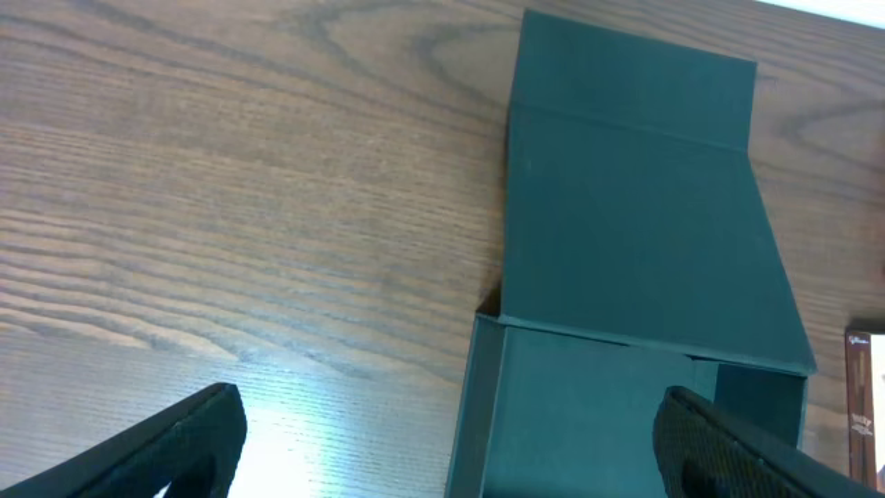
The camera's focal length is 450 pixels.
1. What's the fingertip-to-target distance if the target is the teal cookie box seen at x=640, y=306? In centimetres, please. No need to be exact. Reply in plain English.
Straight-line range from the fingertips to the teal cookie box: 21 centimetres.
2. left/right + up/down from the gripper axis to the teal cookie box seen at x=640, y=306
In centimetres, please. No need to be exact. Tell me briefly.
It's 12 centimetres right and 8 centimetres down.
